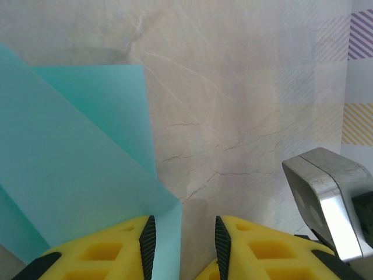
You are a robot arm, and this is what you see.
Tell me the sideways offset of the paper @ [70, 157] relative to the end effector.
Left: 0.037 meters.
